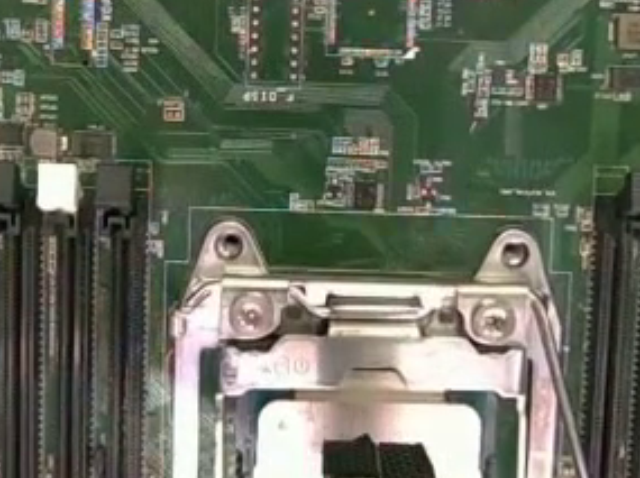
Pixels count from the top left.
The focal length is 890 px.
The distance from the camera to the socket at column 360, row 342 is 18 cm.
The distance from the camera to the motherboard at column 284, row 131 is 17 cm.
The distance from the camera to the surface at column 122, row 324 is 18 cm.
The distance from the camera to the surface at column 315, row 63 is 17 cm.
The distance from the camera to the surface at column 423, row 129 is 18 cm.
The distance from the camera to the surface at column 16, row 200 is 16 cm.
